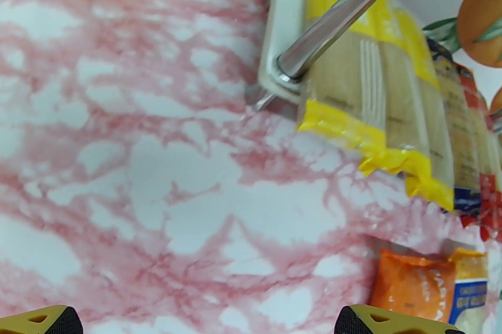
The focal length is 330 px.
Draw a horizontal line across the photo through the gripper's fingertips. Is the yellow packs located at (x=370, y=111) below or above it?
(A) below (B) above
(B)
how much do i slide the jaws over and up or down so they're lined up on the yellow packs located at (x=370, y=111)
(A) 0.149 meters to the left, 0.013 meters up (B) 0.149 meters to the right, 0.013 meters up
(B)
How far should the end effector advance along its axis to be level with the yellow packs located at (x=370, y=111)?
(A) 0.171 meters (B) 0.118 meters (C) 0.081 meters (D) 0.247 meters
(A)
